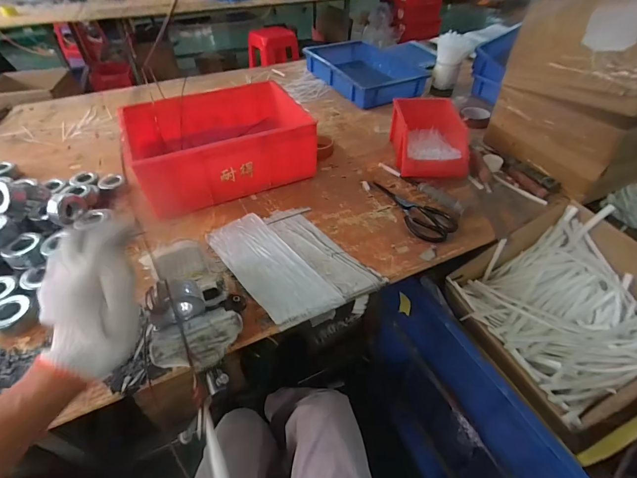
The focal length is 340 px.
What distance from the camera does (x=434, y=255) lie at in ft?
2.175

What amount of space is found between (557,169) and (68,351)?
959 mm

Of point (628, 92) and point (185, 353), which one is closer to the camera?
point (185, 353)

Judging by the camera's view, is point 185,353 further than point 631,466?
No

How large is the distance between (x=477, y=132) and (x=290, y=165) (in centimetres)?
61.9

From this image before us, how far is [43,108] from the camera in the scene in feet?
4.088

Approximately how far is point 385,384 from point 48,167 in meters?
1.168

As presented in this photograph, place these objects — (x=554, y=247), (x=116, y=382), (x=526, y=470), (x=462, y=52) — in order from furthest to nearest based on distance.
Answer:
(x=462, y=52) → (x=554, y=247) → (x=526, y=470) → (x=116, y=382)

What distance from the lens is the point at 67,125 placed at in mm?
1118

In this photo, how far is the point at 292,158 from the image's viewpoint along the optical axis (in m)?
0.792

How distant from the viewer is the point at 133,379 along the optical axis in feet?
1.629

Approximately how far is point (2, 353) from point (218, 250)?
14.17 inches

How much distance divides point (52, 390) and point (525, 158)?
99.1 centimetres

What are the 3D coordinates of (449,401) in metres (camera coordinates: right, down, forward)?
(0.281, 0.347, 0.730)

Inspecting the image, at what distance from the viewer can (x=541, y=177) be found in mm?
807

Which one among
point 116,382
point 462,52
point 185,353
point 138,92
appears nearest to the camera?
point 185,353

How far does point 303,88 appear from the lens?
4.259 ft

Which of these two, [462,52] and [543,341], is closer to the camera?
[543,341]

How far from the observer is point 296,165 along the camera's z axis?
0.804 m

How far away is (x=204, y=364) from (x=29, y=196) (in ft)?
1.874

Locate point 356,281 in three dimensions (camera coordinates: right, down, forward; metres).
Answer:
(0.069, 0.077, 0.616)

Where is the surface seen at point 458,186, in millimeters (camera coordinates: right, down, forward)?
(344, -130, 839)

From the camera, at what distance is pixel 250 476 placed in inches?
22.47
